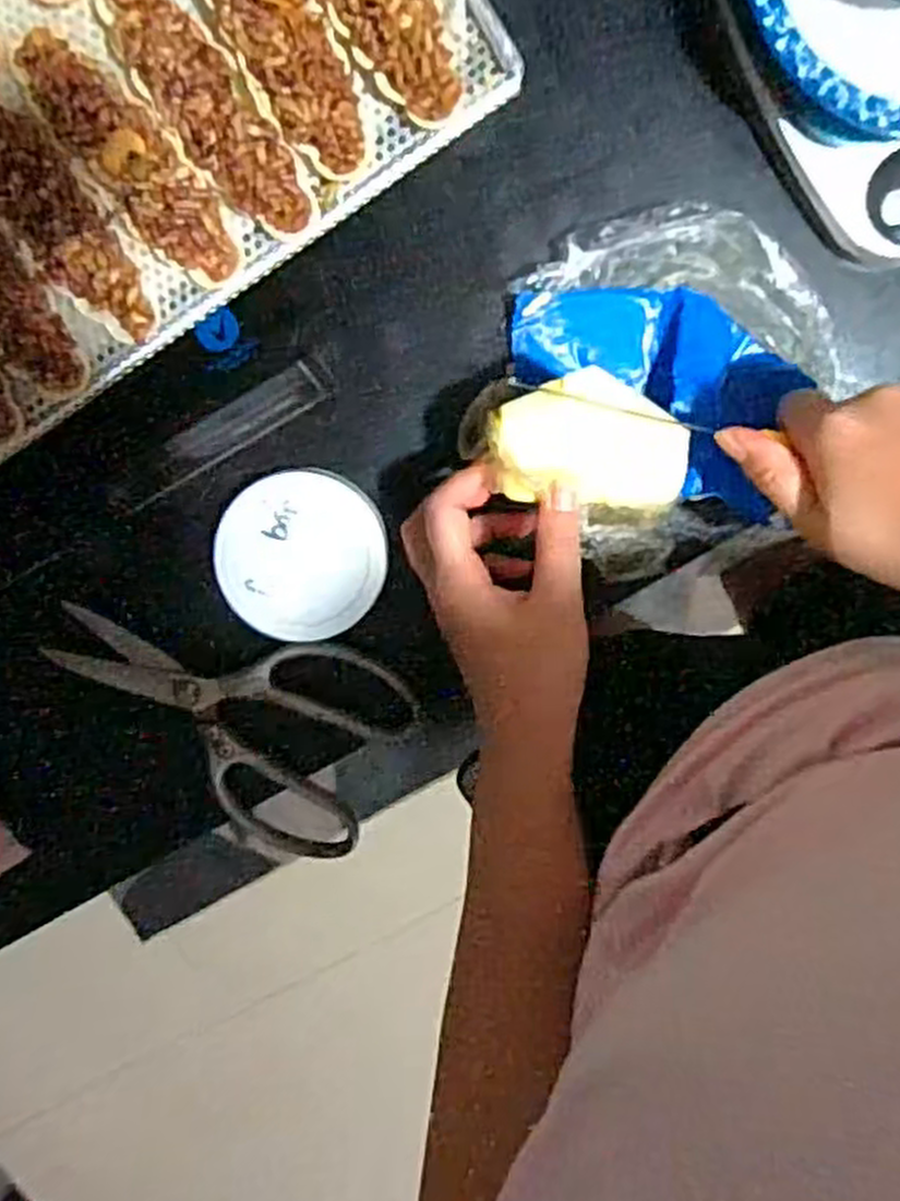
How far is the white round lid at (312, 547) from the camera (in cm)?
45.3
